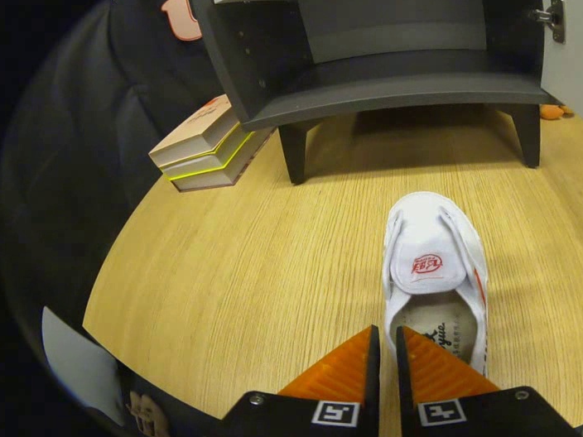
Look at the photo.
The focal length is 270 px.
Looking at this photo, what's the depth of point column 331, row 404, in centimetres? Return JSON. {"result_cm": 6.7}
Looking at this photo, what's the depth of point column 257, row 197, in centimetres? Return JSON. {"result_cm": 37.7}
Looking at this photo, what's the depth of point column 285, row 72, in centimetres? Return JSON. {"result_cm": 34.3}
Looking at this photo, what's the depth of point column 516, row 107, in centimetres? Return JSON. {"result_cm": 19.5}
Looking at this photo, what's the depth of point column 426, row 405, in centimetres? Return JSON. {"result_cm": 5.6}
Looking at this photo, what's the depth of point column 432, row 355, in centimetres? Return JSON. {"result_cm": 9.3}
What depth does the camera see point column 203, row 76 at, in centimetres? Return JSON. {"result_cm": 77.6}
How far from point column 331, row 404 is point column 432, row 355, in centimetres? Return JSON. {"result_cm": 5.6}
